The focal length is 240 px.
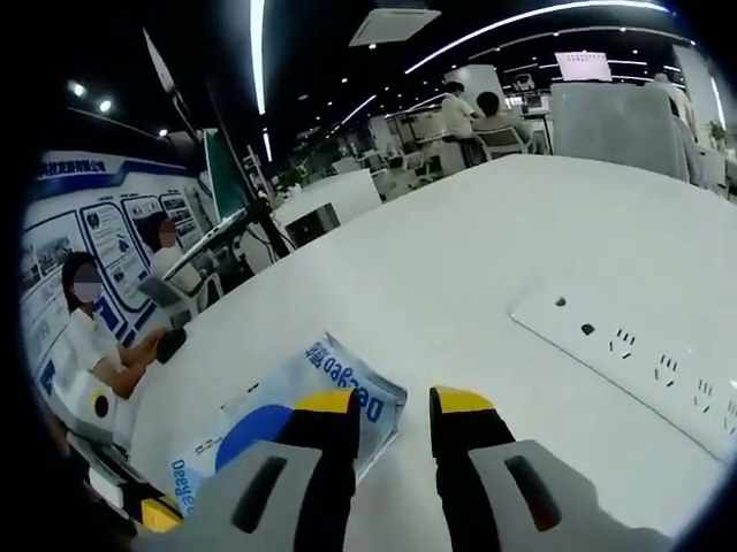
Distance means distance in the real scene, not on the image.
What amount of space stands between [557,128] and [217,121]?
3.741 ft

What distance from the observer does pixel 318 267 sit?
15.48 inches

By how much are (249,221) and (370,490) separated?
76.3 centimetres

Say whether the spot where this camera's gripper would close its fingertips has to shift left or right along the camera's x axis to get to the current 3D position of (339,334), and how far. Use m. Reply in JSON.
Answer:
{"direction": "left", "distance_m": 0.061}

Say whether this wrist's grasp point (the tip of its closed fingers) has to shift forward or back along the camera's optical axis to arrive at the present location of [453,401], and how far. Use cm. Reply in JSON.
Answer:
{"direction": "back", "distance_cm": 3.5}

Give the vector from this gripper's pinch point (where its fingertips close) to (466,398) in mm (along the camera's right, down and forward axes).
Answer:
(22, -5, -34)

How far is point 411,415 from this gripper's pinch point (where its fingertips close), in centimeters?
3.2

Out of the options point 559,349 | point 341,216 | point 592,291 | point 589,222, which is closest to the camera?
point 559,349

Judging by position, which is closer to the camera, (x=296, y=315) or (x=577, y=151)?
(x=296, y=315)

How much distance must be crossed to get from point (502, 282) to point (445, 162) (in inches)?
185.20

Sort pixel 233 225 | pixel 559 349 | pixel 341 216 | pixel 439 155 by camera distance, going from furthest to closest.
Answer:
pixel 439 155
pixel 341 216
pixel 233 225
pixel 559 349

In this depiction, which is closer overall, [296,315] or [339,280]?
[296,315]

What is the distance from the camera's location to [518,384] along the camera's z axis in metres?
0.127

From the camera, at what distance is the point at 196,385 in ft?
0.764

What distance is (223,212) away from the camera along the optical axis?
1.656ft

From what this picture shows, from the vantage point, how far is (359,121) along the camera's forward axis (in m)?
4.641

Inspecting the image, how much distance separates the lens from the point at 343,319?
25.1 cm

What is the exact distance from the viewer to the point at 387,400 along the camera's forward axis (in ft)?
0.463

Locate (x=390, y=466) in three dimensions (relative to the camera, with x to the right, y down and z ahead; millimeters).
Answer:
(0, 107, 112)

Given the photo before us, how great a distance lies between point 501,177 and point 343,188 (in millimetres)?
1611

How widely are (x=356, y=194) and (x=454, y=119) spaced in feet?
7.069

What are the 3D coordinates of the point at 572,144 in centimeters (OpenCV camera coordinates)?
(60.8, -45.8, 54.7)

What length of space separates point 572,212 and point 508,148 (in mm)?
2412

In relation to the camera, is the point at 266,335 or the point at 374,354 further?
the point at 266,335

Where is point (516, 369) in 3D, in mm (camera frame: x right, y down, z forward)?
(82, 58, 137)

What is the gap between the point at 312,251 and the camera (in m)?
0.480

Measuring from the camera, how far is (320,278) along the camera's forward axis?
353 millimetres
